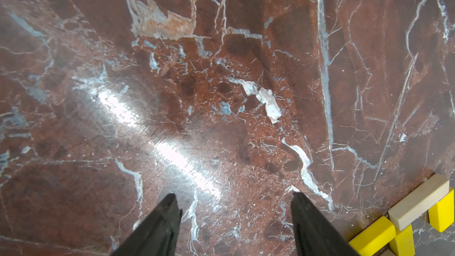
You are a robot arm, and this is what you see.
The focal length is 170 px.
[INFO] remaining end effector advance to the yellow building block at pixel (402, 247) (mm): 77
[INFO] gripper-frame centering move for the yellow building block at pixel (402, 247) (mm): 252 right, then 209 down
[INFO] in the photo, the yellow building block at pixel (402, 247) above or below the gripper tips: below
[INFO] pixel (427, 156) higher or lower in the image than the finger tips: higher
